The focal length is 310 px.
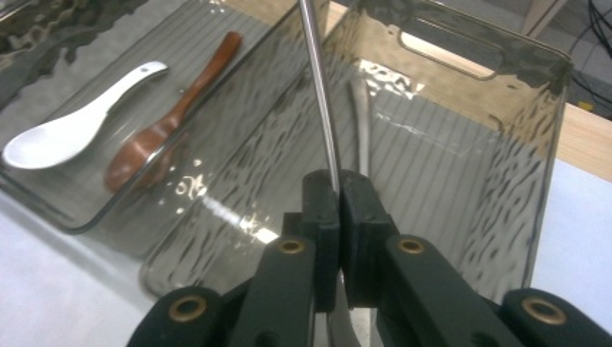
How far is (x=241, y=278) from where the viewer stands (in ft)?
0.683

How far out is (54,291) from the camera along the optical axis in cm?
19.9

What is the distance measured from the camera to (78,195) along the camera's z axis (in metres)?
0.225

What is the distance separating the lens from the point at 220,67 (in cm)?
27.8

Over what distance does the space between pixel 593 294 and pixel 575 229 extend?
1.87 inches

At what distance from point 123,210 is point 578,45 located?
1769 mm

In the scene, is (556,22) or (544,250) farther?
(556,22)

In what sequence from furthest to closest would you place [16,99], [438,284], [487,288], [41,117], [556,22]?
[556,22] → [41,117] → [16,99] → [487,288] → [438,284]

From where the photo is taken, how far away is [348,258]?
7.9cm

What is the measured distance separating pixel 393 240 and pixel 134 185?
0.446ft

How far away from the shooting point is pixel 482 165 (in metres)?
0.259

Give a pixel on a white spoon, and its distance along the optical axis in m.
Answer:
[68,130], 0.231 m

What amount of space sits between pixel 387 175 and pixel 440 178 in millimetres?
44

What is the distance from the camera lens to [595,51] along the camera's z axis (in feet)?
4.224

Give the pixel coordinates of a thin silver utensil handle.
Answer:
(318,87)

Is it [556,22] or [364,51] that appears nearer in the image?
[364,51]

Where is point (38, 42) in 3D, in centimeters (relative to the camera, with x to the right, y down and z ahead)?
(-19.4, -9.5, 22.7)

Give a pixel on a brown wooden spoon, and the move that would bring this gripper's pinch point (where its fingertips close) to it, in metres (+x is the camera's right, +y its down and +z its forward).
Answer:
(169, 119), offset (-0.113, -0.048, 0.127)

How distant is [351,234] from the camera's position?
78 millimetres

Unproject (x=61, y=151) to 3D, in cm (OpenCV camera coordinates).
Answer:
(-17.4, -1.6, 22.1)
